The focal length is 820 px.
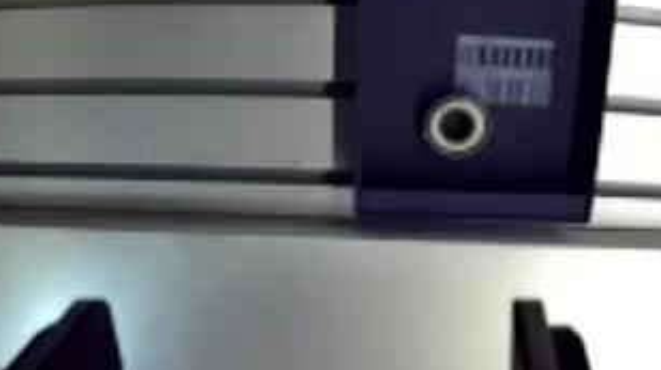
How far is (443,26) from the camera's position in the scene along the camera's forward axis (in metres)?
0.41

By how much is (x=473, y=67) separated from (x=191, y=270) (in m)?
0.20

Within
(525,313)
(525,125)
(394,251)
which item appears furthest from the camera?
(394,251)

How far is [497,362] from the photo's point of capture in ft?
1.57

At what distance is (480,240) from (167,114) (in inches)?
7.34

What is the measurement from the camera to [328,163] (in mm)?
450

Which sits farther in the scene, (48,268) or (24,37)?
(48,268)

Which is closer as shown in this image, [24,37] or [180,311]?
[24,37]

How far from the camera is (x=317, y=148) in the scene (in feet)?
1.47

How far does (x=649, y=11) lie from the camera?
0.41 metres

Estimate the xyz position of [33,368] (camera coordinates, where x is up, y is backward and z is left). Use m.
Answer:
(-0.033, -0.142, 0.056)

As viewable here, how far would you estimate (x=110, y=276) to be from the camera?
474 mm

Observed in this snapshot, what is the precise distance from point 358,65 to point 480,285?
148 mm

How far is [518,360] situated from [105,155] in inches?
14.17

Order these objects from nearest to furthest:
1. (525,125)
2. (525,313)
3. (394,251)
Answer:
(525,313)
(525,125)
(394,251)

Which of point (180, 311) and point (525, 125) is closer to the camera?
point (525, 125)

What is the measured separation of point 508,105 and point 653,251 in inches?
4.80

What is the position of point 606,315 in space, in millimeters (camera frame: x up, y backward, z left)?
(-76, -454, -160)

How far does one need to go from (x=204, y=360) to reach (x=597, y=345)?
23.9cm

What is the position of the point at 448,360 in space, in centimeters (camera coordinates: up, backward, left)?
(-10.5, -47.9, -6.9)

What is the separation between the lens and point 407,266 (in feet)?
1.50

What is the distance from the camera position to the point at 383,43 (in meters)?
0.42

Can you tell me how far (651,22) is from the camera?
408 millimetres
